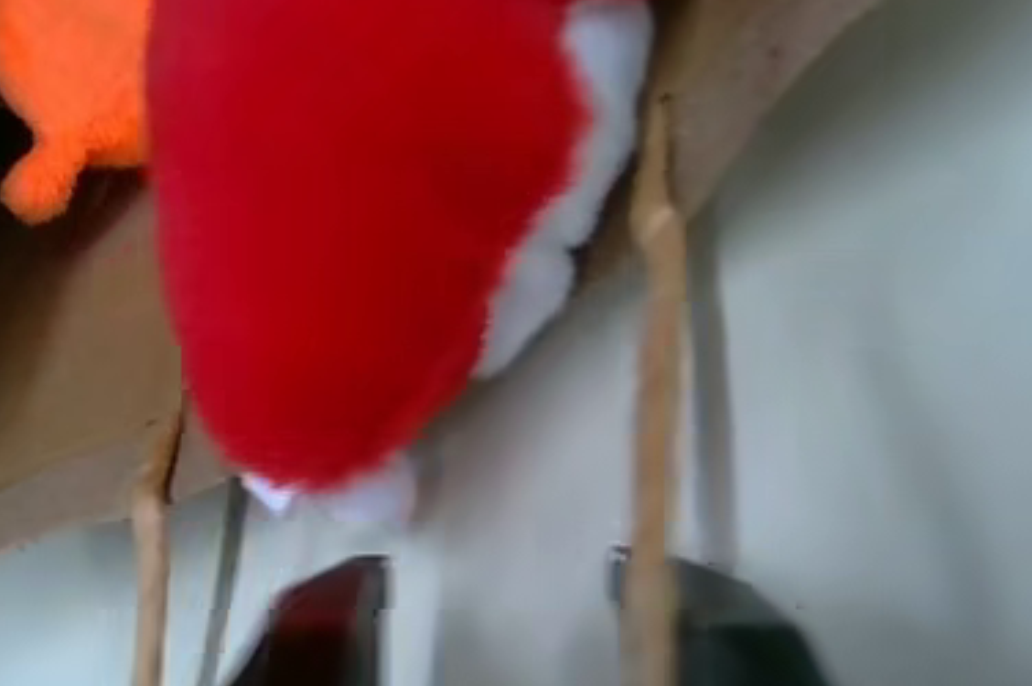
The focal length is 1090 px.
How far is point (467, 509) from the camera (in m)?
0.129
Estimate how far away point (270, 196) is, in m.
0.087
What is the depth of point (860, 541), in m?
0.096
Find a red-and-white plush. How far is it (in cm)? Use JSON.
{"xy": [404, 31], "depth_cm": 8.3}
